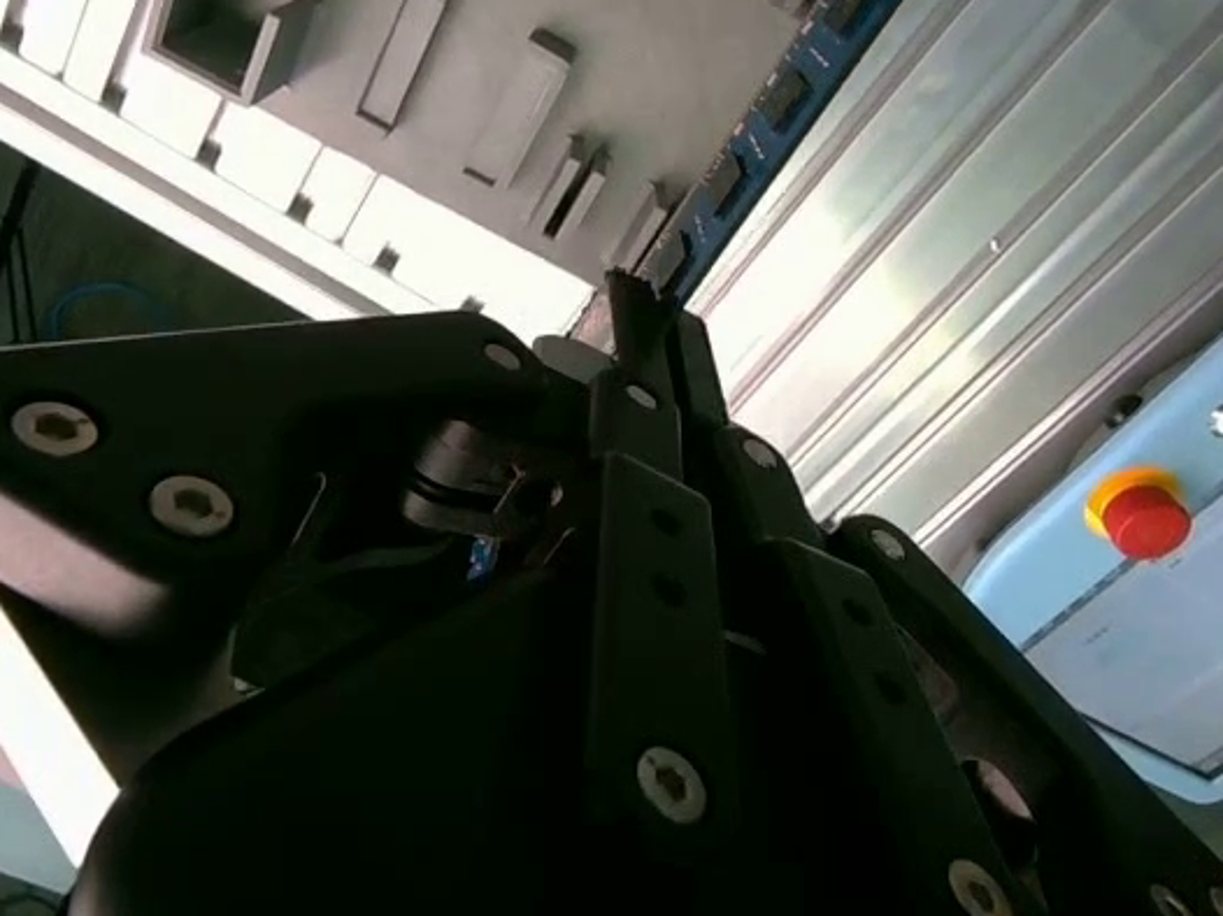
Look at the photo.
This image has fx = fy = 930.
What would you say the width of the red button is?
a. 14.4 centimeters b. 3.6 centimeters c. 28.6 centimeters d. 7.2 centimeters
b.
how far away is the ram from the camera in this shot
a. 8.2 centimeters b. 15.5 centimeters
b.
